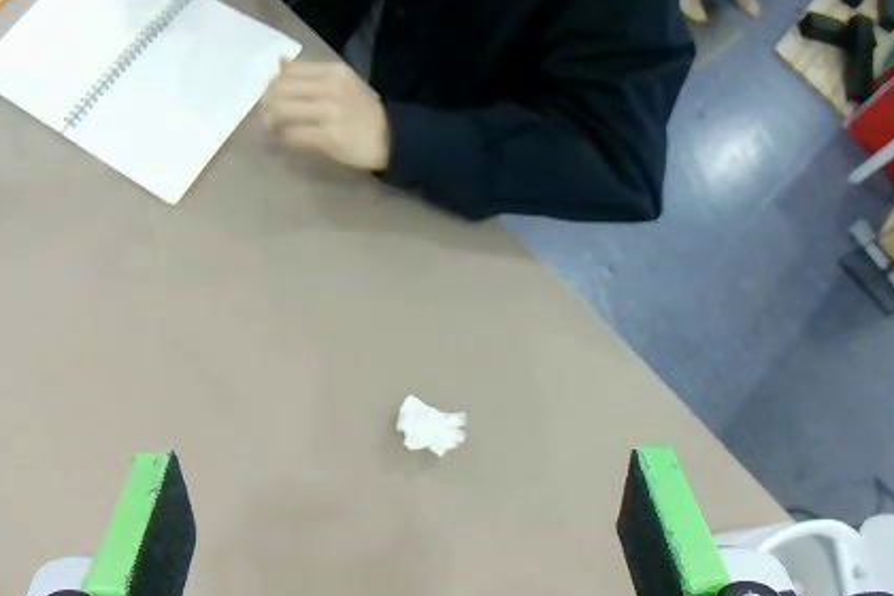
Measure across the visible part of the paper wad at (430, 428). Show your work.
True size ≈ 5.8 cm
Edges: (396, 417), (463, 439)
Size in the image = sqrt((463 - 396)^2 + (439 - 417)^2) = 71 px
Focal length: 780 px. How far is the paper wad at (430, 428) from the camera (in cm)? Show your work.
Distance = focal length * true size / size in the image = 780 * 5.8 / 71 = 63.7 cm
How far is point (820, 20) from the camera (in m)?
2.118
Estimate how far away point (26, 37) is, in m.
0.675
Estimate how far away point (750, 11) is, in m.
2.136
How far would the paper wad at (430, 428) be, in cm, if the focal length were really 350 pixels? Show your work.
Distance = focal length * true size / size in the image = 350 * 5.8 / 71 = 28.6 cm
